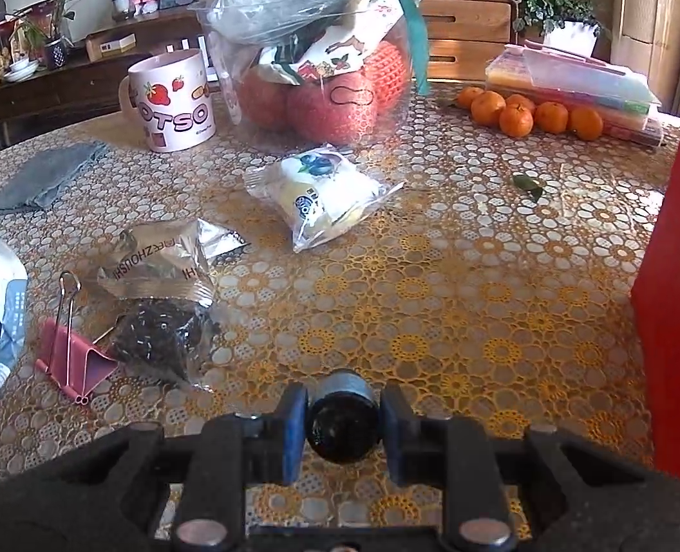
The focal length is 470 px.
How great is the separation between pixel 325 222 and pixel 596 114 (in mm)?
318

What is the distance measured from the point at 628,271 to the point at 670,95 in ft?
4.96

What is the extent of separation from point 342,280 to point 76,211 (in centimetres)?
27.8

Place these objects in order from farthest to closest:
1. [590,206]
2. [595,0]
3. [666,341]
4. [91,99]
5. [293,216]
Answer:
[91,99]
[595,0]
[590,206]
[293,216]
[666,341]

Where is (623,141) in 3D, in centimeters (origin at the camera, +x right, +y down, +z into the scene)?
(29.7, -14.2, 42.9)

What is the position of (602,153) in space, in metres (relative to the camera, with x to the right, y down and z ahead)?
(0.255, -0.120, 0.408)

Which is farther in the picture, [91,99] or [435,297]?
[91,99]

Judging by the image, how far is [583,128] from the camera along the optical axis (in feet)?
1.38

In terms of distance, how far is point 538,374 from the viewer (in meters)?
0.22

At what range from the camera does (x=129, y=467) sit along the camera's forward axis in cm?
7.1

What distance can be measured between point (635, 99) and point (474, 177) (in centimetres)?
22.2

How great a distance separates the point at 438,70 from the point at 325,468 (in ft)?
5.21

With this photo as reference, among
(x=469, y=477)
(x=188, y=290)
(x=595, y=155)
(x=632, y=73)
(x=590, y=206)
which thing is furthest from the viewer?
(x=632, y=73)

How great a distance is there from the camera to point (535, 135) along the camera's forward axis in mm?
439

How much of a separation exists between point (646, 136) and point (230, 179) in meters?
0.42

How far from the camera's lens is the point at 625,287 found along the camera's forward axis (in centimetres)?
26.4

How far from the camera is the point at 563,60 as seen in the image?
477mm

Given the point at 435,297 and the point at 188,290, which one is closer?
the point at 188,290

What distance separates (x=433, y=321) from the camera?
0.847 feet

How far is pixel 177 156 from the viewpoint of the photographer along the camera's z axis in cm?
46.4

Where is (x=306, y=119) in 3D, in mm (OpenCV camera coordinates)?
(-30, -141, 419)

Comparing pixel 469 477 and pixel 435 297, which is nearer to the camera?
pixel 469 477

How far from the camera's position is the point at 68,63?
1.78 m
